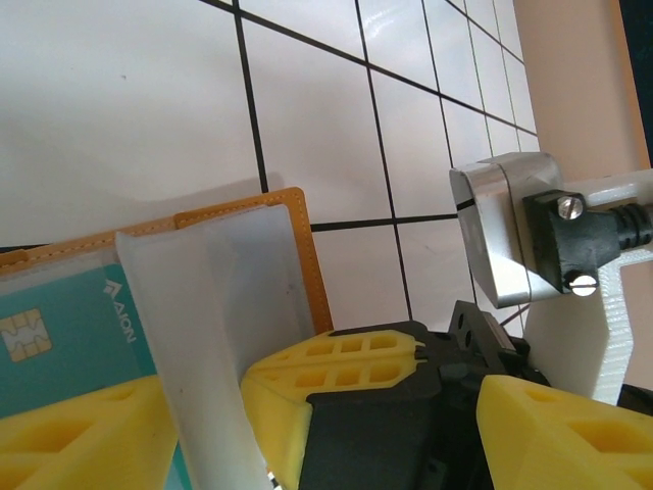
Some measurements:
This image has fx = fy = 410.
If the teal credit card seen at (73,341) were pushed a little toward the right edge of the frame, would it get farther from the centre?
no
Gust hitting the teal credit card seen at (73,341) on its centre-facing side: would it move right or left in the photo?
left
